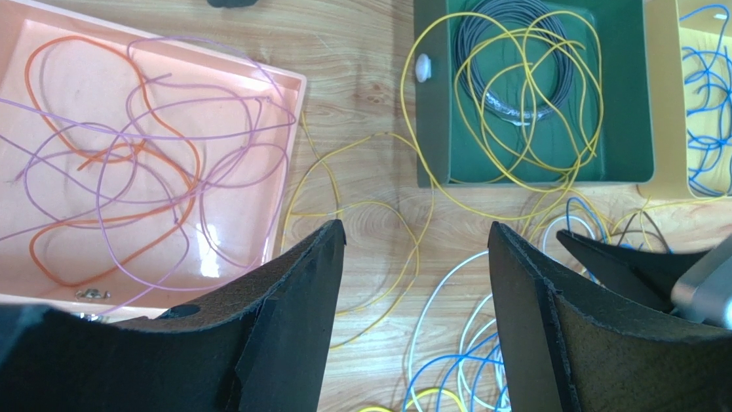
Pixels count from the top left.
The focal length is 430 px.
To reach the dark green rectangular tray at (623, 87) from the image centre, should the gripper move towards or away from the image's right edge?
=> towards
Once the photo is flipped left to right, which side of the frame holds the pale pink glossy tray at (17, 33), left or right?
=> right
